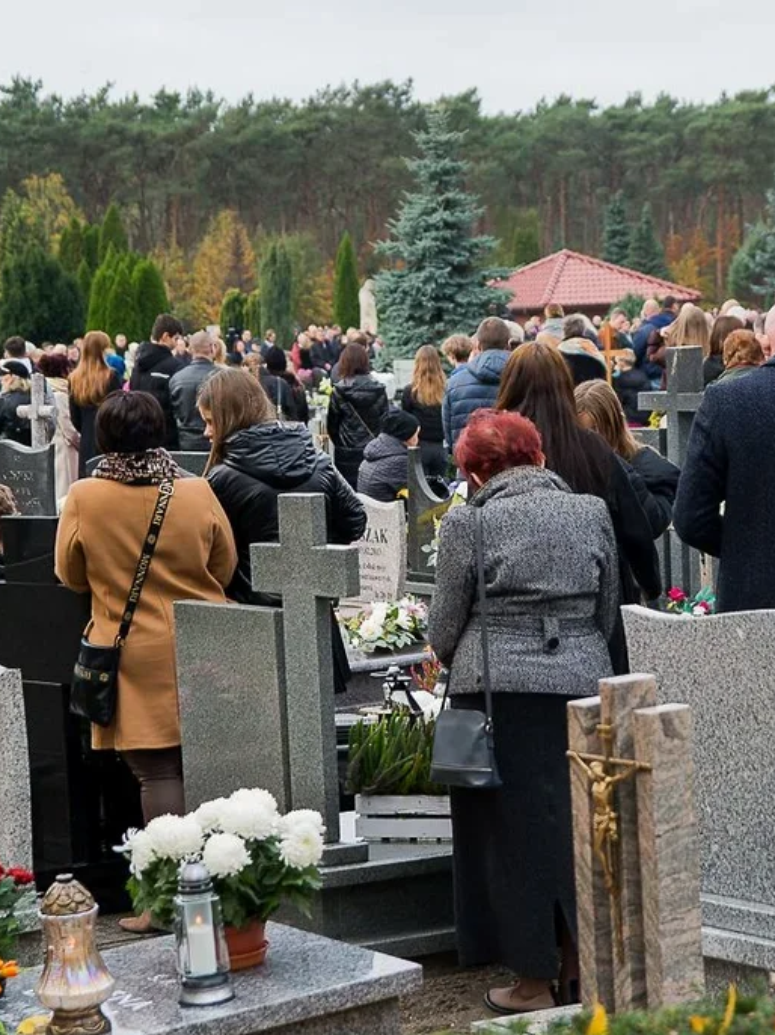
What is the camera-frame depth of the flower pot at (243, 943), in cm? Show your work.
Edge pixels: (247, 923), (247, 970)
Physical span across the view ≈ 12.6 cm
Apparent span = 970 - 923 = 47 px
Focal length ≈ 1950 px
Depth = focal length * physical span / apparent span = 1950 * 12.6 / 47 = 522.8 cm
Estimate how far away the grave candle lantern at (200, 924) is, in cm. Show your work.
Edge pixels: (196, 859), (206, 1006)
Physical span across the view ≈ 37.3 cm
Apparent span = sqrt((206 - 196)^2 + (1006 - 859)^2) = 147 px
Depth = focal length * physical span / apparent span = 1950 * 37.3 / 147 = 494.8 cm
